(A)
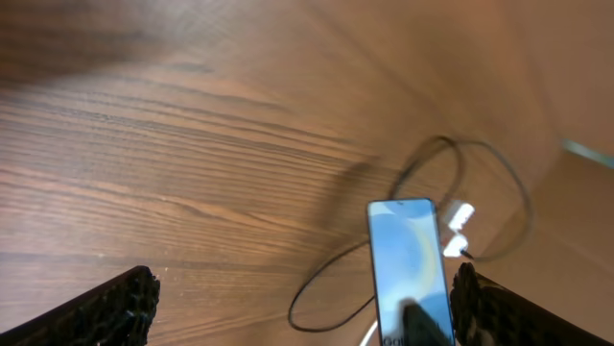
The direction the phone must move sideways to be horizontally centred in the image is left.
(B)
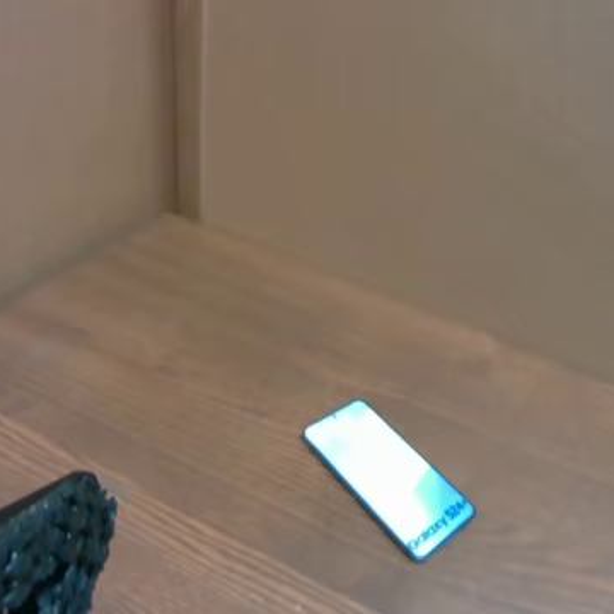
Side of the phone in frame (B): right.
